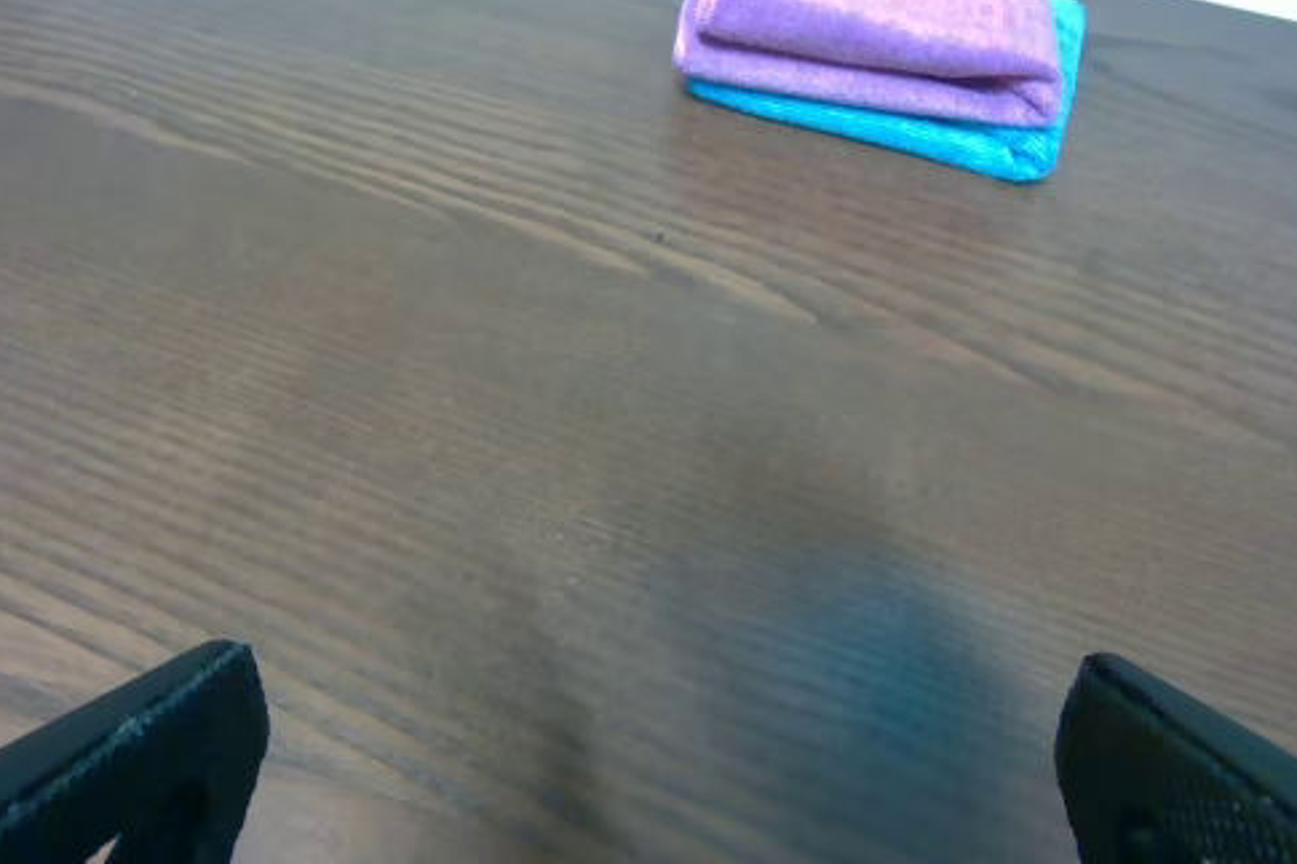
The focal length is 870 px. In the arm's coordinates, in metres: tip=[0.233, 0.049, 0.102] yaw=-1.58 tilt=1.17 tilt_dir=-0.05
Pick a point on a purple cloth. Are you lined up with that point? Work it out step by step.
Purple cloth: at (854, 9)
Going straight down, the gripper lands: below the picture
Offset right in the picture ≈ 0.081 m
Offset up in the picture ≈ 0.289 m
Picture right, in the arm's axes = (cos(yaw), sin(yaw)) = (cos(-1.58), sin(-1.58)) = (-0.009, -1.000)
Picture up, in the arm's axes = (-sin(yaw), cos(yaw)) = (1.000, -0.009)
Move = offset right * picture right + offset up * picture up = 0.081 * (-0.009, -1.000) + 0.289 * (1.000, -0.009) = (0.288, -0.084) m
Goal = tip + move = (0.233, 0.049) + (0.288, -0.084) = (0.521, -0.035) m
Distance to move = sqrt(0.288^2 + (-0.084)^2) = 0.300 m
Lined up (within 0.02 m)? 0.300 >= 0.02, so no
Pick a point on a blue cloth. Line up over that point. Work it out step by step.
Blue cloth: at (1004, 153)
Going straight down, the gripper lands: below the picture
Offset right in the picture ≈ 0.153 m
Offset up in the picture ≈ 0.266 m
Picture right, in the arm's axes = (cos(yaw), sin(yaw)) = (cos(-1.58), sin(-1.58)) = (-0.009, -1.000)
Picture up, in the arm's axes = (-sin(yaw), cos(yaw)) = (1.000, -0.009)
Move = offset right * picture right + offset up * picture up = 0.153 * (-0.009, -1.000) + 0.266 * (1.000, -0.009) = (0.265, -0.155) m
Goal = tip + move = (0.233, 0.049) + (0.265, -0.155) = (0.498, -0.106) m
Distance to move = sqrt(0.265^2 + (-0.155)^2) = 0.307 m
Lined up before the move (within 0.02 m)? 0.307 >= 0.02, so no
